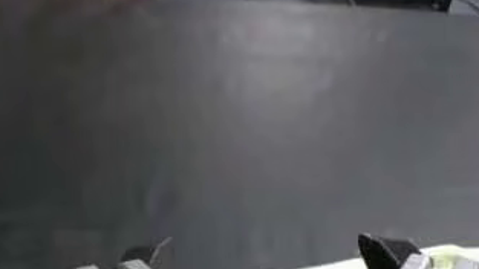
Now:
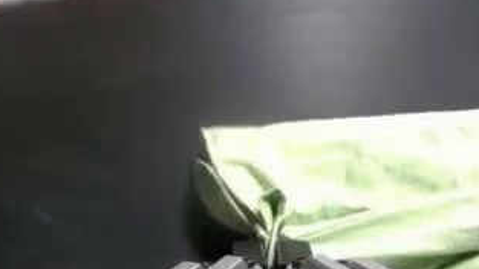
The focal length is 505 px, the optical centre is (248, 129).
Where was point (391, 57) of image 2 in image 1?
[372, 125]
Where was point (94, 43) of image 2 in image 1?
[76, 66]
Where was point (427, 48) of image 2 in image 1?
[406, 118]
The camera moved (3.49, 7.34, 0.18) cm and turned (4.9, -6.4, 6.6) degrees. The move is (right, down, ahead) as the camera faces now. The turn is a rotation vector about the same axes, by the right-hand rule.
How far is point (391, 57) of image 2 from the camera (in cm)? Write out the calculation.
Match in image 1: (372, 125)
Lens distortion: small
Without the rotation = (372, 125) rotated by (-4.9, 6.4, -6.6) degrees = (435, 151)
Shift in y = 151 - 57 = 94 px
Pixels from centre = 151 - 129 = 22 px
Depth = (focal length * move down - pixels from centre * move ahead) / shift = (505 * 7.34 - 22 * 0.18) / 94 = (3706.7 - 3.96) / 94 = 3702.74 / 94 = 39.4 cm
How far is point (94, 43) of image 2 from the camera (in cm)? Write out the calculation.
Match in image 1: (76, 66)
Lens distortion: small
Without the rotation = (76, 66) rotated by (-4.9, 6.4, -6.6) degrees = (134, 127)
Shift in y = 127 - 43 = 84 px
Pixels from centre = 127 - 129 = -2 px
Depth = (focal length * move down - pixels from centre * move ahead) / shift = (505 * 7.34 - (-2) * 0.18) / 84 = (3706.7 - (-0.36)) / 84 = 3707.06 / 84 = 44.1 cm
